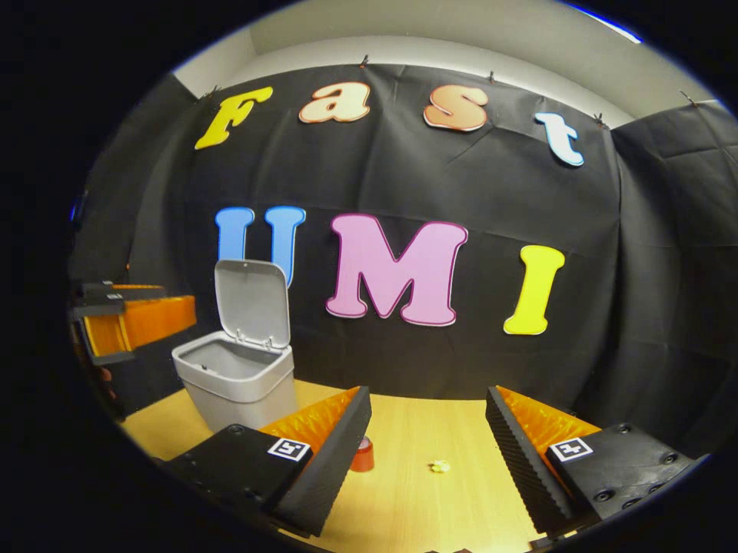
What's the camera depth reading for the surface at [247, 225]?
65.3 centimetres or so.
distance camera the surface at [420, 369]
Approximately 67.2 centimetres.
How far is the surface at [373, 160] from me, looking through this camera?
About 59.4 centimetres from the camera.
